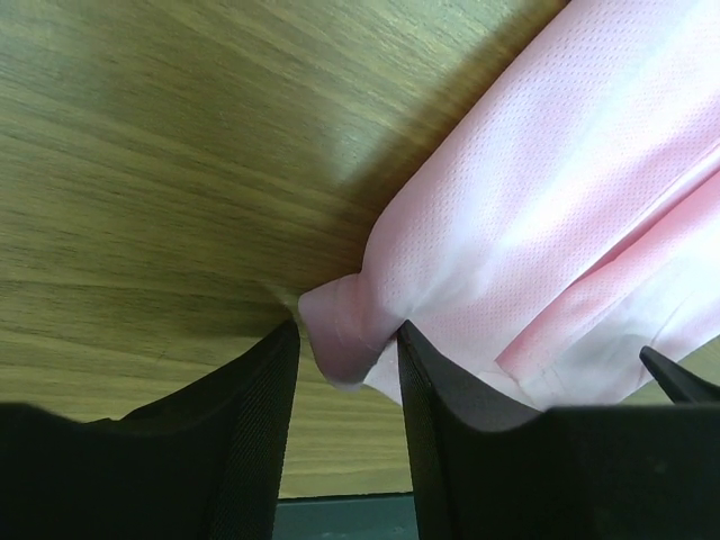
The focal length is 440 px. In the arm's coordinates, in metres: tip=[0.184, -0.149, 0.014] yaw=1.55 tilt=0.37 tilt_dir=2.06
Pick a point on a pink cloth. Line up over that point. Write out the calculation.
Pink cloth: at (548, 248)
Spot straight below the gripper: (344, 330)
Offset right in the image ≈ 0.075 m
Offset up in the image ≈ 0.019 m
Image right, in the arm's axes = (cos(yaw), sin(yaw)) = (cos(1.55), sin(1.55)) = (0.021, 1.000)
Image up, in the arm's axes = (-sin(yaw), cos(yaw)) = (-1.000, 0.021)
Move = offset right × image right + offset up × image up = 0.075 × (0.021, 1.000) + 0.019 × (-1.000, 0.021) = (-0.017, 0.075) m
Goal = tip + move = (0.184, -0.149) + (-0.017, 0.075) = (0.167, -0.074) m
Length of the move = √((-0.017)² + 0.075²) = 0.077 m
Already lined up (within 0.02 m)? 0.077 ≥ 0.02, so no
